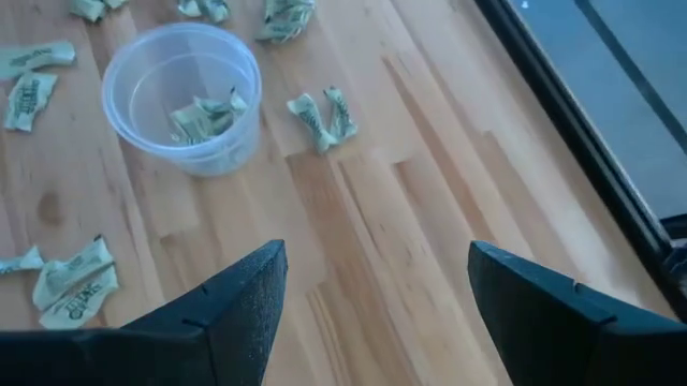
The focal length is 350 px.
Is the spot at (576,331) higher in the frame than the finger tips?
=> No.
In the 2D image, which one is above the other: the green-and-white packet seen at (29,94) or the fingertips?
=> The green-and-white packet seen at (29,94) appears above the fingertips in the 2D image.
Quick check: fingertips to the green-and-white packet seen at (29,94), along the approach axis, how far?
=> I'd say 0.228 meters.
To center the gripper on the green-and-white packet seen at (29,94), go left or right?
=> left
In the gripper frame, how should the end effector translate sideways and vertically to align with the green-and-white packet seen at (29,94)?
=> It's 0.303 meters to the left and 0.030 meters up.
